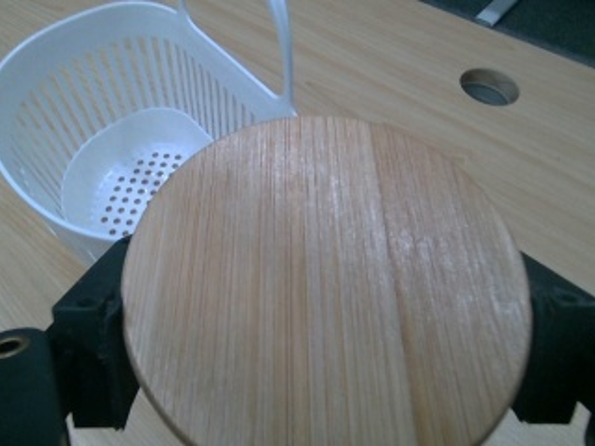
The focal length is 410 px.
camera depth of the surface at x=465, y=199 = 3.1 in.
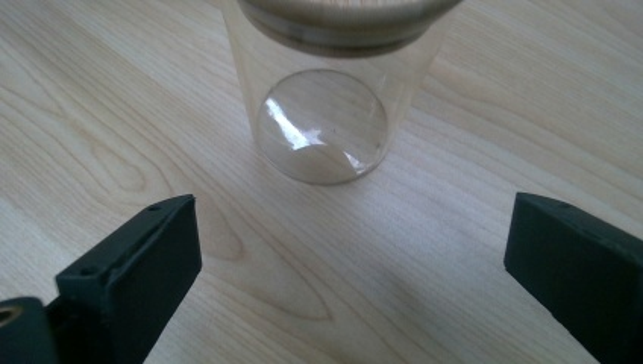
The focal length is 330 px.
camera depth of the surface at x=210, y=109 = 5.9 in.
